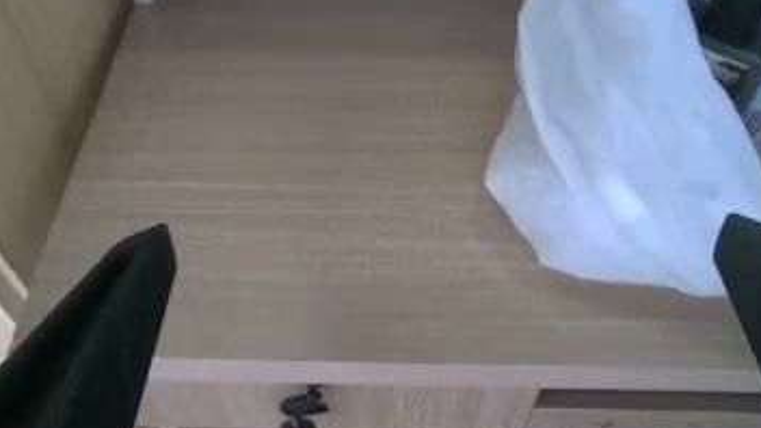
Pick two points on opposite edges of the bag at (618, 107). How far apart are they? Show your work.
Physical span ≈ 13.3 cm
Endpoints: (488, 173), (706, 64)
Apparent span = √((706 - 488)² + (173 - 64)²) = 244 px
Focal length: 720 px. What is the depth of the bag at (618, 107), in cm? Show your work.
Distance = focal length · physical span / apparent span = 720 · 13.3 / 244 = 39.2 cm
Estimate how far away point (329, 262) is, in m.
0.445
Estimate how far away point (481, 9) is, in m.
0.588
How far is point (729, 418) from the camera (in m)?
0.502
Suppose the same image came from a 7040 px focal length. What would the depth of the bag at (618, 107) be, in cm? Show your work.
Distance = focal length · physical span / apparent span = 7040 · 13.3 / 244 = 383.7 cm
